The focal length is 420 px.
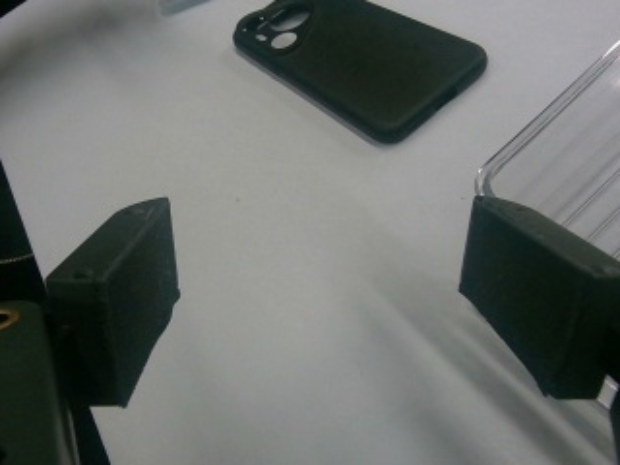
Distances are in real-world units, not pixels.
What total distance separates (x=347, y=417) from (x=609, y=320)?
0.343 feet

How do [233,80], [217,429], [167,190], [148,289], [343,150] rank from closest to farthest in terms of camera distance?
[148,289], [217,429], [343,150], [167,190], [233,80]

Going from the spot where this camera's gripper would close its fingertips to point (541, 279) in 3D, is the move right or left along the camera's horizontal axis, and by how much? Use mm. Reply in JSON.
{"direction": "right", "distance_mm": 41}

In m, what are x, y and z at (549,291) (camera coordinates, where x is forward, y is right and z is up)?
(0.080, 0.044, -0.011)

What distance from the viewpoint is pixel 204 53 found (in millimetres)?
312

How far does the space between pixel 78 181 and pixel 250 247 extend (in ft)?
0.481

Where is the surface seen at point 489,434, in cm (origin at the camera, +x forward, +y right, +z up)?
(14.2, 5.9, -6.7)

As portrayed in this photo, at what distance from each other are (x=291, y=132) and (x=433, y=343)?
140mm

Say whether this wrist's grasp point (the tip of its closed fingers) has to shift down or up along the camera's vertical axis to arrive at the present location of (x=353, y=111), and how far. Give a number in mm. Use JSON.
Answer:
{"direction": "up", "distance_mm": 71}

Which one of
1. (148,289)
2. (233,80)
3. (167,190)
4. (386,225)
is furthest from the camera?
(233,80)

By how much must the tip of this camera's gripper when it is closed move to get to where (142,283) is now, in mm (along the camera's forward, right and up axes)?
(-32, -36, -4)

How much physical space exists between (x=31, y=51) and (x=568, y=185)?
46.4 centimetres

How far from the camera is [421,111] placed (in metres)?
0.215

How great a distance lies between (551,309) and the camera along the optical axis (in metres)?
0.080

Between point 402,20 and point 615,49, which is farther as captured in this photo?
point 402,20

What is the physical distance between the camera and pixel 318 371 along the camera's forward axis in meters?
0.168

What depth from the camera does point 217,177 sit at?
240mm

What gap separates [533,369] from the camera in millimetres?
85

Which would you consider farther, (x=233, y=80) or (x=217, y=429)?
(x=233, y=80)

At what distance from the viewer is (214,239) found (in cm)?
21.7

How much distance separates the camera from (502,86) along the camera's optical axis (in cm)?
21.9

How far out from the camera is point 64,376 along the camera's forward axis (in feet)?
0.207

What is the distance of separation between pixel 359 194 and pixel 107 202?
15.6 centimetres

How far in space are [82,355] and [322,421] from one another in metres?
0.110

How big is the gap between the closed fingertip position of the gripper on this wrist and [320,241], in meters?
0.086

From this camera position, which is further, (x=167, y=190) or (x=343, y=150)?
(x=167, y=190)

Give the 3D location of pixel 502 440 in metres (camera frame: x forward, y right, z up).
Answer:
(0.140, 0.063, -0.068)
